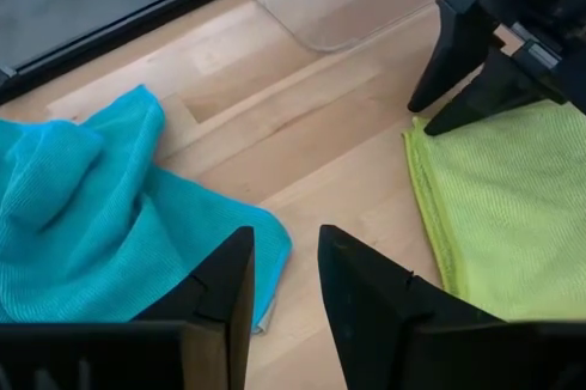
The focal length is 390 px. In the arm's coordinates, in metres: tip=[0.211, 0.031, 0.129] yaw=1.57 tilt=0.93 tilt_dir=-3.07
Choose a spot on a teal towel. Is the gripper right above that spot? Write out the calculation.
Teal towel: at (96, 229)
Where the gripper would land: (285, 343)
Offset right in the picture ~ -0.129 m
Offset up in the picture ~ 0.075 m
Picture right, in the arm's axes = (cos(yaw), sin(yaw)) = (cos(1.57), sin(1.57)) = (0.001, 1.000)
Picture up, in the arm's axes = (-sin(yaw), cos(yaw)) = (-1.000, 0.001)
Move = offset right * picture right + offset up * picture up = -0.129 * (0.001, 1.000) + 0.075 * (-1.000, 0.001) = (-0.075, -0.129) m
Target = tip + move = (0.211, 0.031) + (-0.075, -0.129) = (0.136, -0.098) m
Length of the move = sqrt((-0.075)**2 + (-0.129)**2) = 0.149 m
Lined up (within 0.02 m)? 0.149 >= 0.02, so no
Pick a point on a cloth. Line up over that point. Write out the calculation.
Cloth: at (519, 181)
Where the gripper would land: (285, 343)
Offset right in the picture ~ 0.164 m
Offset up in the picture ~ 0.098 m
Picture right, in the arm's axes = (cos(yaw), sin(yaw)) = (cos(1.57), sin(1.57)) = (0.001, 1.000)
Picture up, in the arm's axes = (-sin(yaw), cos(yaw)) = (-1.000, 0.001)
Move = offset right * picture right + offset up * picture up = 0.164 * (0.001, 1.000) + 0.098 * (-1.000, 0.001) = (-0.098, 0.164) m
Target = tip + move = (0.211, 0.031) + (-0.098, 0.164) = (0.113, 0.195) m
Length of the move = sqrt((-0.098)**2 + 0.164**2) = 0.191 m
Lined up already (within 0.02 m)? 0.191 >= 0.02, so no
